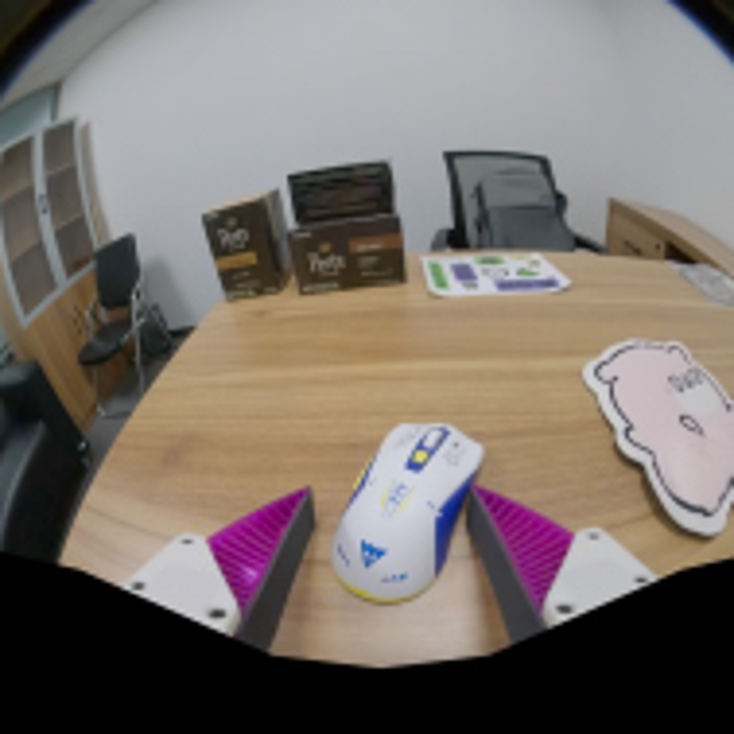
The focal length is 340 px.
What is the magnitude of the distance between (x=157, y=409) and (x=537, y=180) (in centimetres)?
128.8

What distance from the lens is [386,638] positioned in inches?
5.31

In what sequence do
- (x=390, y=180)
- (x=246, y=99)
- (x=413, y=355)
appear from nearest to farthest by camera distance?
1. (x=413, y=355)
2. (x=390, y=180)
3. (x=246, y=99)

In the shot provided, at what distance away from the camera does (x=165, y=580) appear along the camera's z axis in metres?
0.068

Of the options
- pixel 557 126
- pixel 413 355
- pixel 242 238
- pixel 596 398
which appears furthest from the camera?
pixel 557 126

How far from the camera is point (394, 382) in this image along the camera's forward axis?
0.985 ft

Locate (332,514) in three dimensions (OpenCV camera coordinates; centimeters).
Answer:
(-2.3, 9.5, 20.5)

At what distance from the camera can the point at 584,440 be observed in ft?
0.700

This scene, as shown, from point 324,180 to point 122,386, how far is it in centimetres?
218.2

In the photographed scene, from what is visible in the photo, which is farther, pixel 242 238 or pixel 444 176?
pixel 444 176

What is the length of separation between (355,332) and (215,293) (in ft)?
6.118

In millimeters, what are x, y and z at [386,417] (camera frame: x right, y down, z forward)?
(15, 40, 269)

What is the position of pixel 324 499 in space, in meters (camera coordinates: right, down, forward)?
(-0.029, 0.089, 0.216)

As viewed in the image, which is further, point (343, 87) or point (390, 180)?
point (343, 87)

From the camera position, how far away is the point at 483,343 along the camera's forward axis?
0.327 m

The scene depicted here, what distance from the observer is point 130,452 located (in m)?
0.267

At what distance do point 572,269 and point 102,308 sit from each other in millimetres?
2424

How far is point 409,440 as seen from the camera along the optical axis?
198 millimetres

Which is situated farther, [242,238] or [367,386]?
[242,238]

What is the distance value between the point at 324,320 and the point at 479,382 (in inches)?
8.10

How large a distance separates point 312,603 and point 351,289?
392mm

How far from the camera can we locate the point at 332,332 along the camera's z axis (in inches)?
15.10

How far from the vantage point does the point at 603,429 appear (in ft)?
0.710
